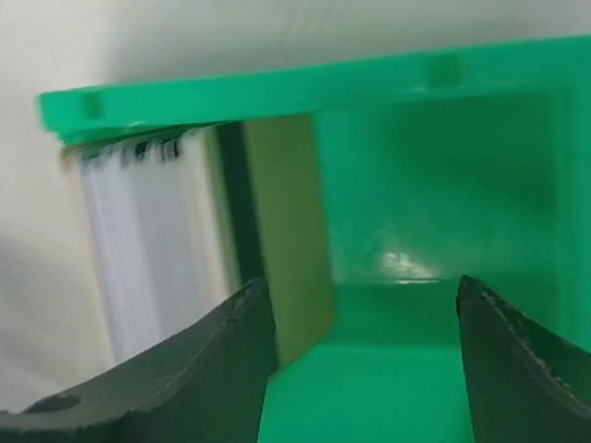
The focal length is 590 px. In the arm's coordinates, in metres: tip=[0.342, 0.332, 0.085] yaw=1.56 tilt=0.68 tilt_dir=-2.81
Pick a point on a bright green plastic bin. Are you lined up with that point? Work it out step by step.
Bright green plastic bin: at (468, 160)
Where the gripper would land, going straight down: (419, 222)
Gap right in the image ≈ 0.017 m
Gap up in the image ≈ 0.023 m
Image right, in the arm's axes = (cos(yaw), sin(yaw)) = (cos(1.56), sin(1.56)) = (0.011, 1.000)
Image up, in the arm's axes = (-sin(yaw), cos(yaw)) = (-1.000, 0.011)
Move = gap right · image right + gap up · image up = 0.017 · (0.011, 1.000) + 0.023 · (-1.000, 0.011) = (-0.023, 0.017) m
New position = tip + move = (0.342, 0.332) + (-0.023, 0.017) = (0.319, 0.349) m
Length of the move = √((-0.023)² + 0.017²) = 0.029 m
Lined up (within 0.02 m)? 0.029 ≥ 0.02, so no
